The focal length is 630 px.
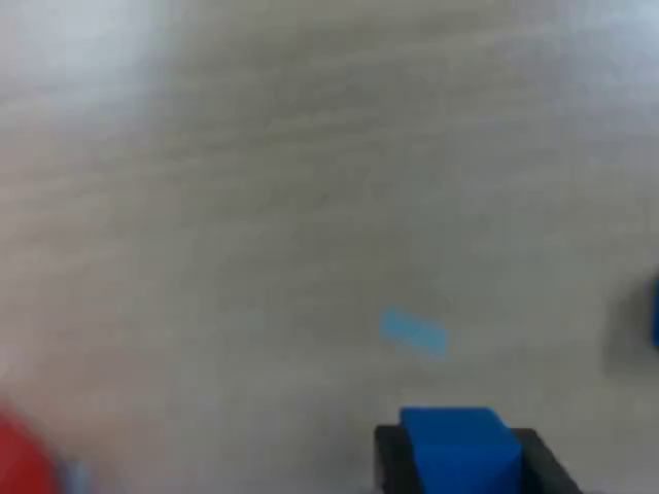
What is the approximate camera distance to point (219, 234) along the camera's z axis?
0.652ft

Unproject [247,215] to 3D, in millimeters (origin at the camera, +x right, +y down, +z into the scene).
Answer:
(-25, -11, 198)

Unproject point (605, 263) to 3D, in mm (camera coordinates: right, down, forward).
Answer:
(89, 5, 204)

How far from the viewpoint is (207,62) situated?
0.618 feet

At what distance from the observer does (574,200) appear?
0.200 meters

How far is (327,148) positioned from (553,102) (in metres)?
0.070

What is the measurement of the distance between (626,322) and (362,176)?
0.326 feet

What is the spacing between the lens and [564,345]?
0.209 meters

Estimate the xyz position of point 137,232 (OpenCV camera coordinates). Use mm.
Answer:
(-60, -5, 198)

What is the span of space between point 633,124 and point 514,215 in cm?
4.5

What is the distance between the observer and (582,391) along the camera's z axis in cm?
21.3

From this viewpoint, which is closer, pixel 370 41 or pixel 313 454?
pixel 370 41

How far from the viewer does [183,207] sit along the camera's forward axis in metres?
0.197

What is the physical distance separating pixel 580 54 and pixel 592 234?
0.056 metres

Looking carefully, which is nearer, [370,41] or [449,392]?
[370,41]

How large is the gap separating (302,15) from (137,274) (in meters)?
0.094

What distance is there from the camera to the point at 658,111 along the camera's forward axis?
196mm

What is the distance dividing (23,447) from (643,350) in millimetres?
201

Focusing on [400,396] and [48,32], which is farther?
[400,396]

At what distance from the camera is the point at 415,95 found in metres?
0.192

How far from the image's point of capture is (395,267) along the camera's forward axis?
0.664 feet
